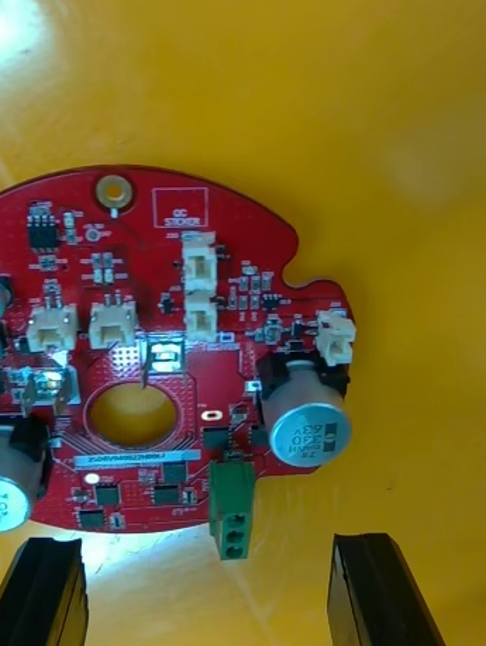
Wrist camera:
Report the point-to-point distance between the round red circuit board at (130, 358) and point (359, 414). [metres]
Straight line: 0.058 metres.
Looking at this photo, is point (71, 203) or point (76, 458) farther from where the picture was taken?
Point (76, 458) is the more distant one.
If I'm looking through this camera, how far away is the round red circuit board at (130, 358)? [metres]
Maybe 0.111 metres.
What distance separates point (75, 255) from the camera? [metres]
0.098 metres from the camera.
what depth is point (168, 62) at
[metres]
About 0.101 metres from the camera.
the camera and point (238, 472) more than 0.092 metres apart? Return a boolean.
true
